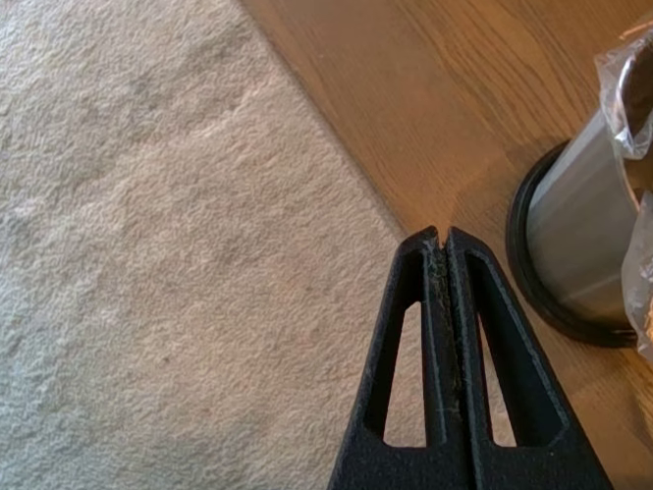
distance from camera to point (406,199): 27.5 in.
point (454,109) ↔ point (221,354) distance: 14.6 in.
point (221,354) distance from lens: 26.8 in.
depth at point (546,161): 26.6 in.
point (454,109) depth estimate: 28.2 in.
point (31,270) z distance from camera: 28.5 in.
